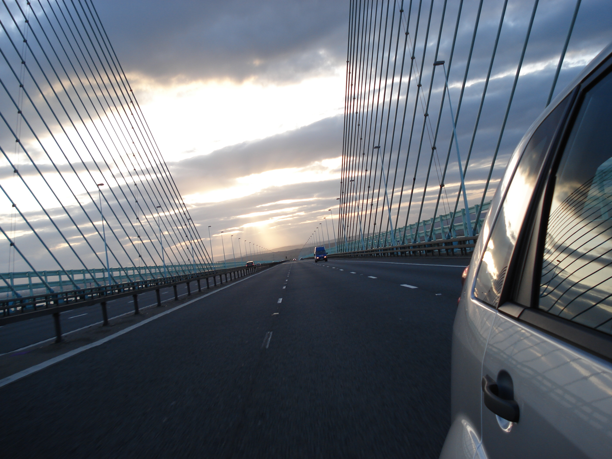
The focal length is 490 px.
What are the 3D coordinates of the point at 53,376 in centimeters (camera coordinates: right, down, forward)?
(-380, 221, 734)

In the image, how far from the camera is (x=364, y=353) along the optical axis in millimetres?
6516

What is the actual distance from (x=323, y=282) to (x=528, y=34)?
13.6m

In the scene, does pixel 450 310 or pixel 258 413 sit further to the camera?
pixel 450 310

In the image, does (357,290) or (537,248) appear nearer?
(537,248)

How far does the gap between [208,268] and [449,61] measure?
120 ft

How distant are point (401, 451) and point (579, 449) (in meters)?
2.31

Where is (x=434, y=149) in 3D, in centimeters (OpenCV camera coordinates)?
(834, -519, 3172)

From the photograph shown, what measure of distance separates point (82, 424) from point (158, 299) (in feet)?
44.6

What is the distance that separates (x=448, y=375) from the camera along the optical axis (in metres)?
4.91

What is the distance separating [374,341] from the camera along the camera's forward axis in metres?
7.22

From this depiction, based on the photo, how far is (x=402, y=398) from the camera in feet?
14.4

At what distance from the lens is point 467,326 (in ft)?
7.35

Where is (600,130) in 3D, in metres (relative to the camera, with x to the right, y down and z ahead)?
(0.96, -0.32, 1.59)

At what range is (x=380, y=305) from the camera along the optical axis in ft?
36.9

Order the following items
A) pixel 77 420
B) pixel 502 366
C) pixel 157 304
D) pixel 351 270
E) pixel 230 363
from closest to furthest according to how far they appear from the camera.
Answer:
pixel 502 366
pixel 77 420
pixel 230 363
pixel 157 304
pixel 351 270

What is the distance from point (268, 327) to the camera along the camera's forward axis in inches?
392

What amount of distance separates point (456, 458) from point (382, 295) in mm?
11512

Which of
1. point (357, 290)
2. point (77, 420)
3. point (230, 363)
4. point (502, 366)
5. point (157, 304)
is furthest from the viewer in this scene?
point (157, 304)

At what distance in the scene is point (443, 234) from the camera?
27844 mm

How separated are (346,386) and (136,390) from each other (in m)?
2.57

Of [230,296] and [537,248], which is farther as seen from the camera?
[230,296]

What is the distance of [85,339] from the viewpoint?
1117 centimetres
